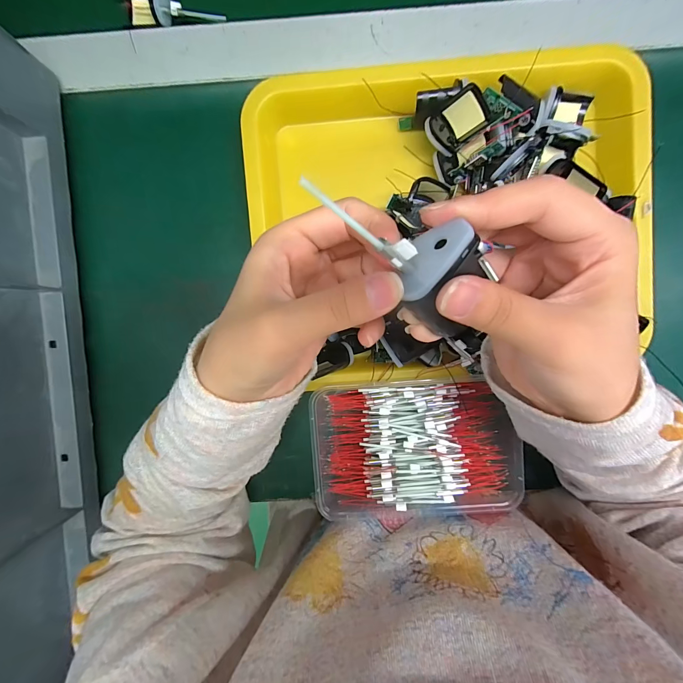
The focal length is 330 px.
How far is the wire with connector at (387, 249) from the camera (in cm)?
10.3
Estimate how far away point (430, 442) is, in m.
0.260
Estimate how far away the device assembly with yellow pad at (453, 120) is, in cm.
26.6
